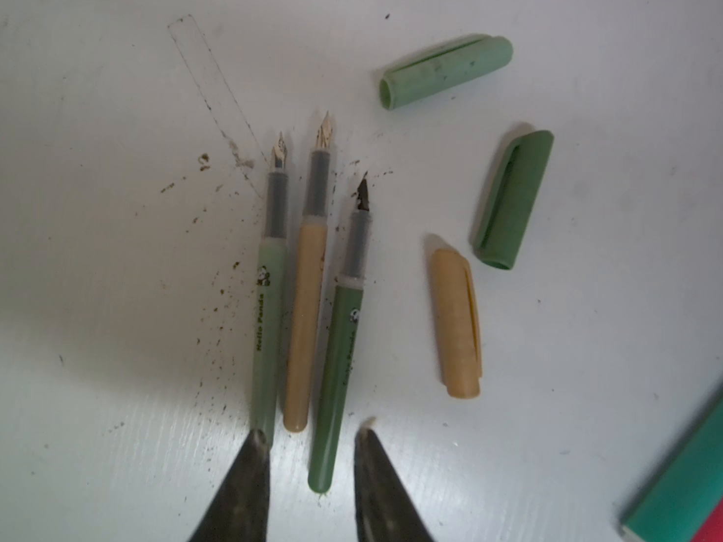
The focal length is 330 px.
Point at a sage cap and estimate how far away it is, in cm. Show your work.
Position in the image: (445, 72)
Endpoints: (437, 48), (452, 87)
Span in the image = sqrt((452 - 437)^2 + (87 - 48)^2) = 42 px
True span: about 1.8 cm
Distance from the camera = focal length * true span / span in the image = 330 * 1.8 / 42 = 14.1 cm
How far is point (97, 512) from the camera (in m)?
0.137
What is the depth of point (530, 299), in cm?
14.6
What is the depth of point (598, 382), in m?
0.146
